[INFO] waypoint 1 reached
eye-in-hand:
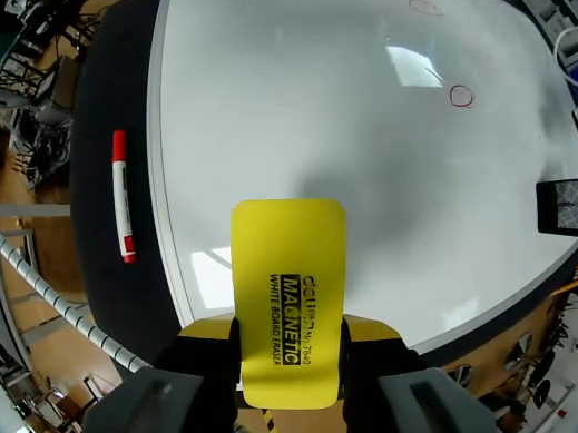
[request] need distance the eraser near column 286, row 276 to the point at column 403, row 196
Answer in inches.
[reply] 5.9
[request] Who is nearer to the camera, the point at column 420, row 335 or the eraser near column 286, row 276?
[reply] eraser near column 286, row 276
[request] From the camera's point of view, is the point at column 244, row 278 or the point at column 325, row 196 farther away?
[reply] point at column 325, row 196
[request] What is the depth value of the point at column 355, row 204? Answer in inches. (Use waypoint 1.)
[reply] 7.6
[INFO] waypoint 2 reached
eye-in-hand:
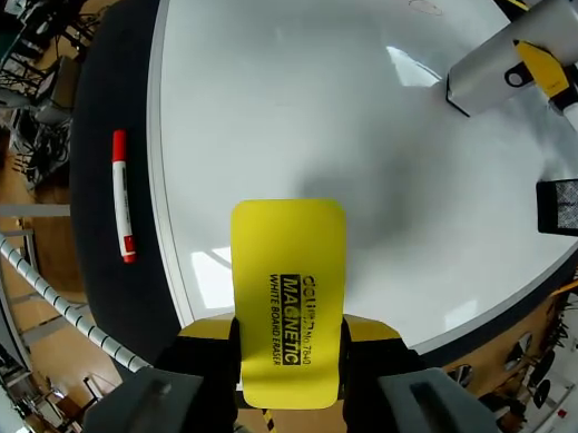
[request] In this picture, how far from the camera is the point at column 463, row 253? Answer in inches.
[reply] 7.5
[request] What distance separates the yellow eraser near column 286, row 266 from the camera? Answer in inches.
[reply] 3.6
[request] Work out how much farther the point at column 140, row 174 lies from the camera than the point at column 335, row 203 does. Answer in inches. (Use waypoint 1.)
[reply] 4.4
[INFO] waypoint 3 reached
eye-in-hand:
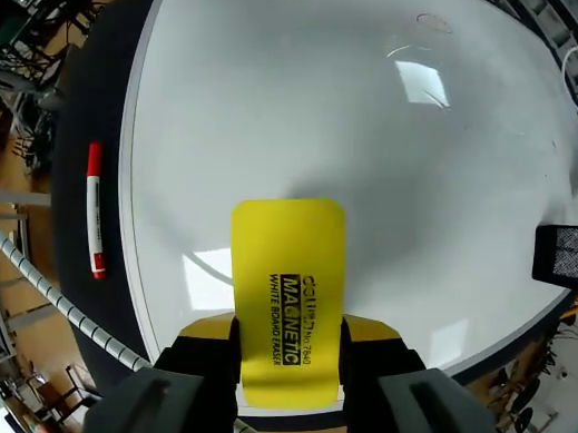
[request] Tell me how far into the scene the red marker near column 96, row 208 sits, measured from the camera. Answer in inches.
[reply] 7.1
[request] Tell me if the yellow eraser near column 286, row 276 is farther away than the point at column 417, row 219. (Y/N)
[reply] N
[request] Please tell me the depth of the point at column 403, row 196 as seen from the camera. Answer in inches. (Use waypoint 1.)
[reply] 7.6
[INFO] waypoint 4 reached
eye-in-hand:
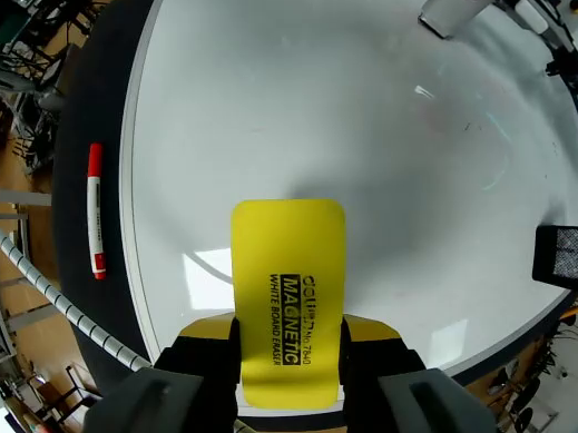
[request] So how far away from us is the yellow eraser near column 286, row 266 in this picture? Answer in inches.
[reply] 3.6
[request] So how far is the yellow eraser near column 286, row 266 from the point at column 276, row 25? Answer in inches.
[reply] 9.1
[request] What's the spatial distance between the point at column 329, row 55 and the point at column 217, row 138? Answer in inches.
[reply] 5.0
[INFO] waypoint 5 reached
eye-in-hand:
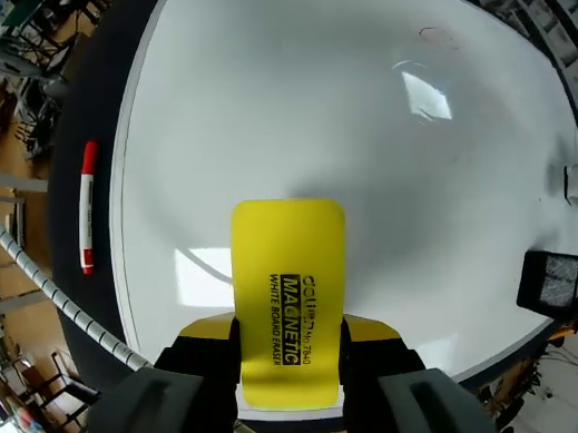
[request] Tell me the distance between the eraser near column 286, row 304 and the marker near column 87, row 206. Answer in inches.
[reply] 9.2
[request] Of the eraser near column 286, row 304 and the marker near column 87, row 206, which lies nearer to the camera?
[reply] eraser
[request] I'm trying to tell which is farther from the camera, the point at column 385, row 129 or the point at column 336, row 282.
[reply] point at column 385, row 129
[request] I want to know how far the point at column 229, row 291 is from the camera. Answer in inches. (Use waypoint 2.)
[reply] 7.8
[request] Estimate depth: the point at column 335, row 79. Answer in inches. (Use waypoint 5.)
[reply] 7.2
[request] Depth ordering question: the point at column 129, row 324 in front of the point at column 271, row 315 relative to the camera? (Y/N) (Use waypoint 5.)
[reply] N
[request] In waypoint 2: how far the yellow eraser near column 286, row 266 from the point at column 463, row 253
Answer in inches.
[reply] 8.2
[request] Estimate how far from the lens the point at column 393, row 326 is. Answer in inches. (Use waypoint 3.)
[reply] 6.9
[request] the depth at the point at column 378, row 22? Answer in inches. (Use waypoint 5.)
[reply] 7.2
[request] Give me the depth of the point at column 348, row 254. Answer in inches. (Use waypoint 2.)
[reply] 7.7
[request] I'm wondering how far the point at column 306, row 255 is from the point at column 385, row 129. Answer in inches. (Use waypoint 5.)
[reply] 5.9
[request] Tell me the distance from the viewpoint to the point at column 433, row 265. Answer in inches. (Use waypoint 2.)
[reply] 7.6
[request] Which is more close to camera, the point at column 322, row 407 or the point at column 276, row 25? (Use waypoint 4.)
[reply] point at column 322, row 407
